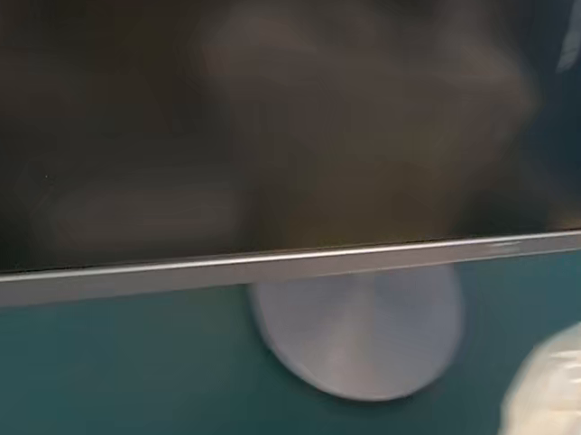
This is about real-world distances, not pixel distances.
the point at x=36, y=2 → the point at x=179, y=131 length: 66 mm
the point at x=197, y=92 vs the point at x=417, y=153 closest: the point at x=197, y=92
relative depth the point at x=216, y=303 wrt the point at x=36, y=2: 304 mm
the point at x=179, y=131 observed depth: 253 mm
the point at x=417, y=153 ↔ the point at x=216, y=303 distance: 266 mm
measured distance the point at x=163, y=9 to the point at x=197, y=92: 35 mm
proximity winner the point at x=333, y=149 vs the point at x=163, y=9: the point at x=163, y=9
